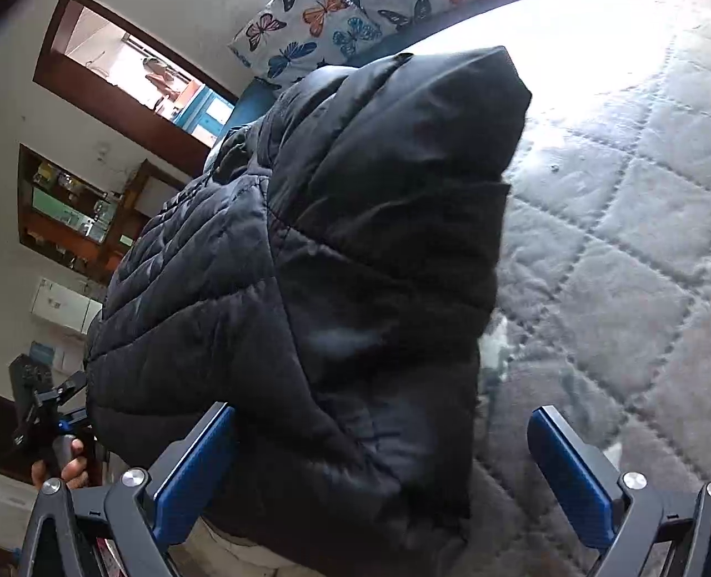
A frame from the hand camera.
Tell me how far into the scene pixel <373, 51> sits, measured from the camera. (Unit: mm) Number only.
1184
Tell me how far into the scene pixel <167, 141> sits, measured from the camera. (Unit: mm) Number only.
2177
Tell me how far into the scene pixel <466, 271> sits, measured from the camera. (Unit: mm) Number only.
93
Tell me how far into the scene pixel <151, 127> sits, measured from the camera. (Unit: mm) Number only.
2050
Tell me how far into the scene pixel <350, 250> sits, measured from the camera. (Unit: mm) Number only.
96
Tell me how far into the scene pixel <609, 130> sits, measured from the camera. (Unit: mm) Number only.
117
